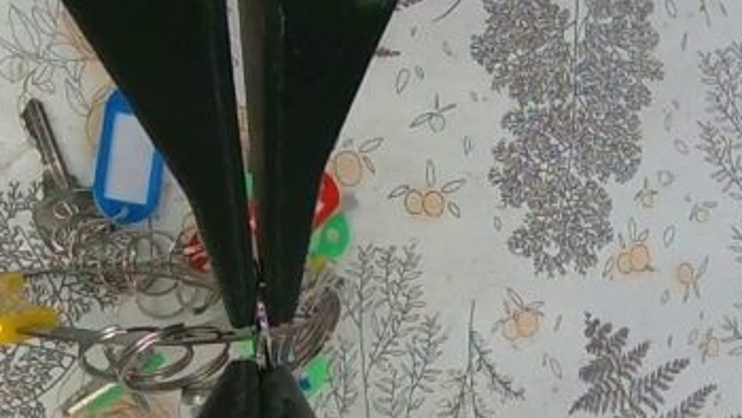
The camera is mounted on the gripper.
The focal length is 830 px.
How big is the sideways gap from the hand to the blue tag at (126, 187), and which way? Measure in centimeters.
Left: 4.6 cm
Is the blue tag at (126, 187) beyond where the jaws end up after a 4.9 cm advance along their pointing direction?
Yes
